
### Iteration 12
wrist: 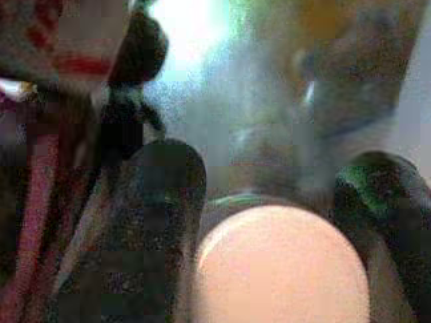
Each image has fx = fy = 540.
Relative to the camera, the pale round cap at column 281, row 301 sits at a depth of 7.5 centimetres.

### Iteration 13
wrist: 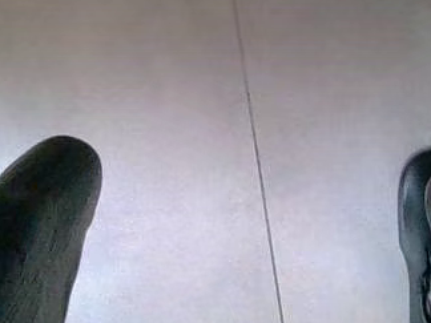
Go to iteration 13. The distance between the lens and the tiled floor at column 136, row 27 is 57.2 centimetres.
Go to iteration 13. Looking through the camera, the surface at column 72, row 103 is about 59.6 centimetres away.
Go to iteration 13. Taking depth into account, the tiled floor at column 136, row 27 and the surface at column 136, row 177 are 16.1 centimetres apart.
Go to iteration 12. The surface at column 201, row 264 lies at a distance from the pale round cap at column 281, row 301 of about 1.2 centimetres.
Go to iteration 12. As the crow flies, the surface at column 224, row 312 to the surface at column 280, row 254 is 1.1 centimetres.
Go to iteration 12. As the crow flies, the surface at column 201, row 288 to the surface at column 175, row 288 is 1.2 centimetres.
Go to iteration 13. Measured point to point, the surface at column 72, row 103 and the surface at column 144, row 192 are 12.5 centimetres apart.
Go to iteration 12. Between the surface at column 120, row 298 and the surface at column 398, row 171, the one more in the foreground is the surface at column 120, row 298.
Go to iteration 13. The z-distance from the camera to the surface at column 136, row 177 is 59.5 centimetres.
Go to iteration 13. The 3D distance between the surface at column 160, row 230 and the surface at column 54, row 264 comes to 52.3 centimetres.
